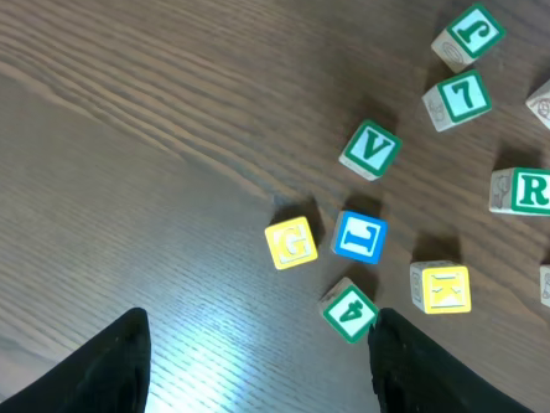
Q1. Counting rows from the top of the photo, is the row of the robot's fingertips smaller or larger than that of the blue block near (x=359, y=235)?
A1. Larger.

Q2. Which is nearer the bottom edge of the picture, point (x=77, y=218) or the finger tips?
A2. The finger tips.

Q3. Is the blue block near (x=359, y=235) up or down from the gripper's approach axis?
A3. Down.

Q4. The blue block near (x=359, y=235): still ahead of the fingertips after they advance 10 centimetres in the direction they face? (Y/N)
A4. Y.

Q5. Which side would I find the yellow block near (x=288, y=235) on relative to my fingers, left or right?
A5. Right.

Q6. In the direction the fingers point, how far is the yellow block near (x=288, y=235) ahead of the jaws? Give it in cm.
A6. 16.4 centimetres.

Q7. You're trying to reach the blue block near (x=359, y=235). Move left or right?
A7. Right.

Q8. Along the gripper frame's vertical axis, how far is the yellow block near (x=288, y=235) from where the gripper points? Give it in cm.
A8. 7.7 centimetres down.

